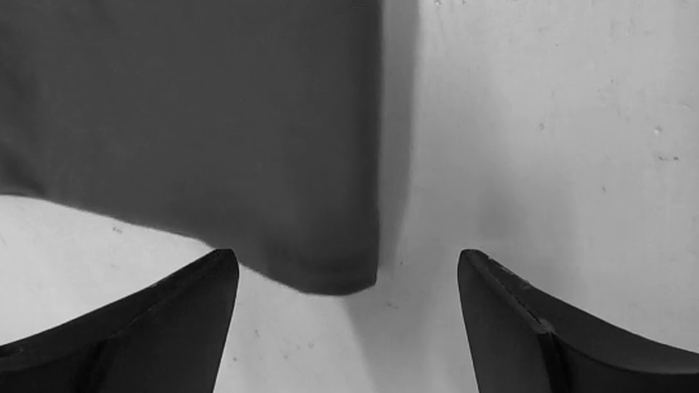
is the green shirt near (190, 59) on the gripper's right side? No.
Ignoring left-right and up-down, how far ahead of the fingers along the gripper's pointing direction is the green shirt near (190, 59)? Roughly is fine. About 57 mm, forward only.
